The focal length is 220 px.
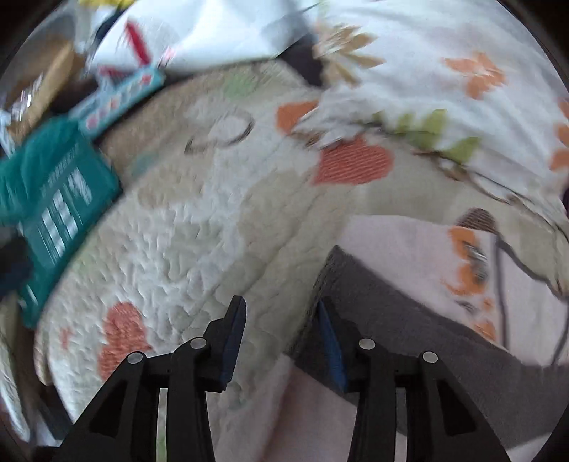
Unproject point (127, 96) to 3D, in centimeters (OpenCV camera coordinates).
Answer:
(-31.8, -30.7, 28.9)

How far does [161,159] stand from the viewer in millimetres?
298

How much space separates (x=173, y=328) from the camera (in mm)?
161

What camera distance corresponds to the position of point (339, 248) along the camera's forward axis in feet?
0.545

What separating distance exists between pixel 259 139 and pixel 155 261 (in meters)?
0.198

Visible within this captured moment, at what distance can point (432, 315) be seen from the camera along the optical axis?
121mm

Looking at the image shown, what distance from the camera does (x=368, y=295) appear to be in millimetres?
141

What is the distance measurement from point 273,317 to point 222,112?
36.3 cm

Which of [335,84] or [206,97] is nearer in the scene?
[335,84]

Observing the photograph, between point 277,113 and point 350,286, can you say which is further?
point 277,113

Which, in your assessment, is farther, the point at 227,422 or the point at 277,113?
the point at 277,113

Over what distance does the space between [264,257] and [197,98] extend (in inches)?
14.87

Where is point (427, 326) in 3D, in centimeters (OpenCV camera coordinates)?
(10.0, 5.5, 11.9)

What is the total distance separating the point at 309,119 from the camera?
0.824 feet

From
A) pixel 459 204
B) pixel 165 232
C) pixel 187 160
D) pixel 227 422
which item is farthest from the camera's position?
pixel 187 160

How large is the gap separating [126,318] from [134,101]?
1.389 ft

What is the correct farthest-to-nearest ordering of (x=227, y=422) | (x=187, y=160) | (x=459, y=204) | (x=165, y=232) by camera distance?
(x=187, y=160) > (x=165, y=232) > (x=459, y=204) > (x=227, y=422)

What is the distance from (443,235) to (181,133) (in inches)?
16.33

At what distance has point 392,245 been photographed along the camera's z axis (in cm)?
15.8

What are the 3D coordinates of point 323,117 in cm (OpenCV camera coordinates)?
(5.3, -16.0, 23.8)

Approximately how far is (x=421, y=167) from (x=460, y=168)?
55 millimetres

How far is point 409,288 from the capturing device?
5.40 inches

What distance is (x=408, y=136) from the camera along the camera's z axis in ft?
0.671
